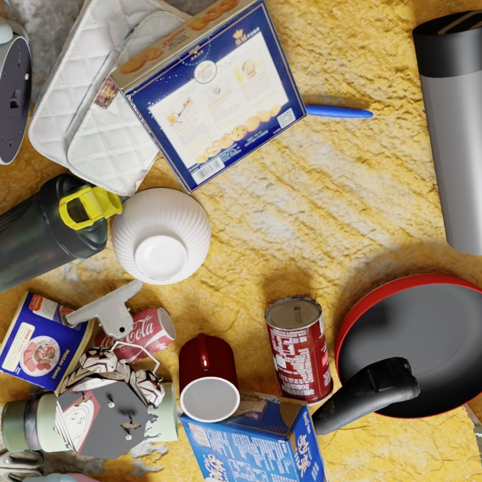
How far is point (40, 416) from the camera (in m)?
0.779
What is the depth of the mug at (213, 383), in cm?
77.1
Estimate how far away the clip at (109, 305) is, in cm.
72.6
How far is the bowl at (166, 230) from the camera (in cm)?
70.1
